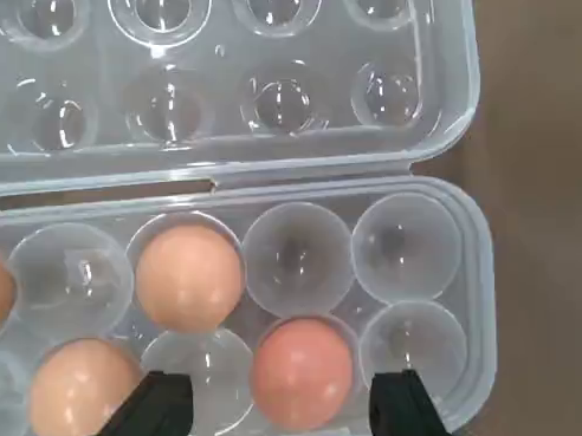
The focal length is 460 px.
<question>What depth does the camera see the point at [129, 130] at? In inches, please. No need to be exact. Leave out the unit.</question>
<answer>8</answer>
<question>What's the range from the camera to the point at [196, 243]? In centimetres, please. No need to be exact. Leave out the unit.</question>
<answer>18</answer>
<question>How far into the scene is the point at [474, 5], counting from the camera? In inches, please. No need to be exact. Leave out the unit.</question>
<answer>8</answer>
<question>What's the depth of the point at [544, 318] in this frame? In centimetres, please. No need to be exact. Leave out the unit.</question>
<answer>23</answer>
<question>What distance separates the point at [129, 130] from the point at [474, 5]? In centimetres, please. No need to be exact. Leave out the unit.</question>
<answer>17</answer>
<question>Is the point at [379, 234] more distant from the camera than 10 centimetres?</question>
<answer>yes</answer>
